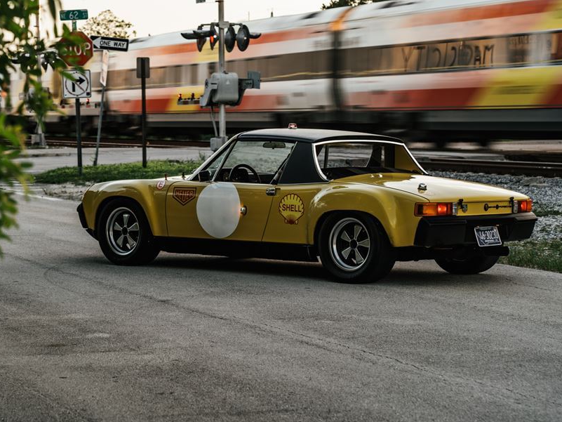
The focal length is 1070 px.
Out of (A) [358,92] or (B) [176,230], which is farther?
(A) [358,92]

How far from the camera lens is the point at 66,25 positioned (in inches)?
170

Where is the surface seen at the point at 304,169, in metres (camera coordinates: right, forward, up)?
(0.20, 9.33, 0.36)

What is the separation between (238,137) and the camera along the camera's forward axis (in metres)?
9.63

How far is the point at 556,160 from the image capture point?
23398 mm

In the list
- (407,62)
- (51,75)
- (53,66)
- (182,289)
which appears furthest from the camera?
(51,75)

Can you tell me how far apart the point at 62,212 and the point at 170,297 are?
8.04 m

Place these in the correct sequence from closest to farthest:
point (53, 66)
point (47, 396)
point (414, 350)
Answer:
point (53, 66)
point (47, 396)
point (414, 350)

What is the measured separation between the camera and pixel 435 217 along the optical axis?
8509 mm

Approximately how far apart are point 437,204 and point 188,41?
28579 millimetres

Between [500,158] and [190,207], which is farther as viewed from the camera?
[500,158]

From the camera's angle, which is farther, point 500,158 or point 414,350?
point 500,158

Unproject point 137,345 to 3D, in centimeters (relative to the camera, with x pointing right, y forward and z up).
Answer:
(-88, 656, -83)

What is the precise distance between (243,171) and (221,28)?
46.8ft

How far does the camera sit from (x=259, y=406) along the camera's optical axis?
16.9 ft

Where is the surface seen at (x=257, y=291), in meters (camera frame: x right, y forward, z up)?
(-0.19, 8.61, -0.65)

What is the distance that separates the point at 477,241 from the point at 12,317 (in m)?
3.72

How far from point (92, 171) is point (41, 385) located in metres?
18.2

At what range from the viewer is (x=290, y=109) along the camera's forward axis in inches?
1235

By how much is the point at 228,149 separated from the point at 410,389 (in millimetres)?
4705

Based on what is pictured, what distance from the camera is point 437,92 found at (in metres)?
25.7

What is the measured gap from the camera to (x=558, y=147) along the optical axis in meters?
34.5

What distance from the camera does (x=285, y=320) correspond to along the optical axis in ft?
24.1
